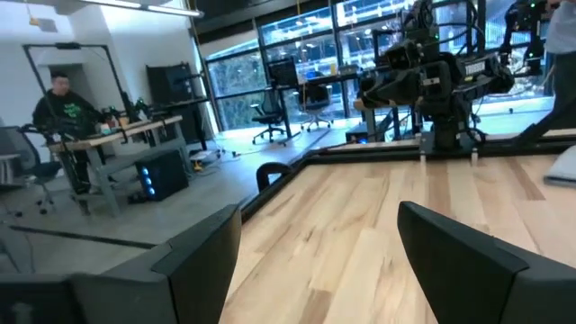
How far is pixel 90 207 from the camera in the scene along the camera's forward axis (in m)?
3.498

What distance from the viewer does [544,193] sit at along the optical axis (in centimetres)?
47.1

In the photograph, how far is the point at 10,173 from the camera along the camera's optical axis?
3.193 meters

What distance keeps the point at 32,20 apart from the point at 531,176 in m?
5.418

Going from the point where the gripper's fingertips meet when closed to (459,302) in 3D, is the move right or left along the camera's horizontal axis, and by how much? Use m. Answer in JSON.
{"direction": "right", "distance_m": 0.033}

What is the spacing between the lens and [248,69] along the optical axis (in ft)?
16.964

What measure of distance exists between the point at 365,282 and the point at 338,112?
4.606 m

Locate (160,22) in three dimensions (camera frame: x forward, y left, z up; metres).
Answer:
(4.830, 2.174, 2.382)

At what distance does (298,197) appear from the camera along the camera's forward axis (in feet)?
2.105

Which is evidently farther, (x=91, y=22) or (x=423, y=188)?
(x=91, y=22)

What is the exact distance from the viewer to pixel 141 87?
451.7 centimetres

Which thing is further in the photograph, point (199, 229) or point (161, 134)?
point (161, 134)

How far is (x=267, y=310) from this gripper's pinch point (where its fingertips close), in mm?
282

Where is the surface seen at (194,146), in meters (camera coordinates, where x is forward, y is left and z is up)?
(4.850, 1.597, 0.320)

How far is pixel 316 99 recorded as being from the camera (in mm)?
4642

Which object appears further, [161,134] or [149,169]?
[161,134]

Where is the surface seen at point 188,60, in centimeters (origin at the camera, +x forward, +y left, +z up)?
(519.0, 182.8, 187.3)

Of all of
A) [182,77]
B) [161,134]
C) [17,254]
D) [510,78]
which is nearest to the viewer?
[510,78]

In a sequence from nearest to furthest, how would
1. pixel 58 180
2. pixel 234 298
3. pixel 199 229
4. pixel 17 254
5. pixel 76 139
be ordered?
1. pixel 199 229
2. pixel 234 298
3. pixel 17 254
4. pixel 76 139
5. pixel 58 180

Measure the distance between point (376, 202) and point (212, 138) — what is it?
5.277 meters

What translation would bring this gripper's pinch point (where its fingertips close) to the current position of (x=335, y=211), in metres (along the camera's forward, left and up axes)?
(0.436, -0.073, -0.068)

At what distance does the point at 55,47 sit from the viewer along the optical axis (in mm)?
3707

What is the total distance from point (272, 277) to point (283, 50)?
16.155 feet

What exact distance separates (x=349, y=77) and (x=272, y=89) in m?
1.194

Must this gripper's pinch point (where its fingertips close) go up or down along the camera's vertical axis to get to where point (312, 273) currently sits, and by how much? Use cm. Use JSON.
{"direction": "down", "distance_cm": 12.6}

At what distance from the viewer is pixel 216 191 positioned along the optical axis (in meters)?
3.263

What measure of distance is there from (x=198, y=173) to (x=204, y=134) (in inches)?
37.82
